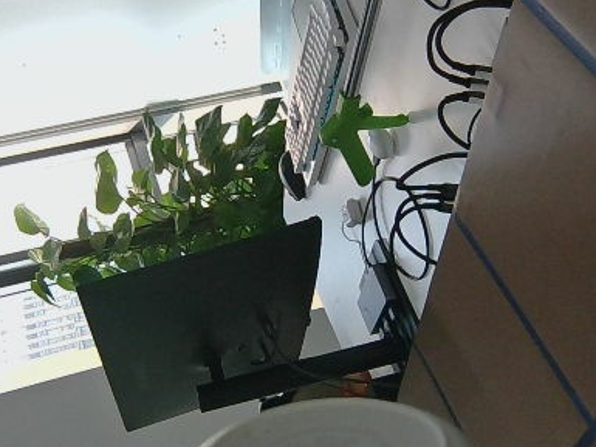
(1) When you look at this photo, can you tell me which of the two, pixel <130, 419> or pixel <589, 105>, is positioned farther away from the camera that took it?
Solution: My answer is pixel <130, 419>.
(2) When you look at this photo, can you tell me which of the two, pixel <335, 413> or pixel <256, 387>, is positioned farther away from the camera that took it?
Solution: My answer is pixel <256, 387>.
(3) When you look at this photo, can you tell me which of the two, pixel <554, 30> or pixel <468, 62>, is positioned farther away from the camera that took it?
Solution: My answer is pixel <468, 62>.
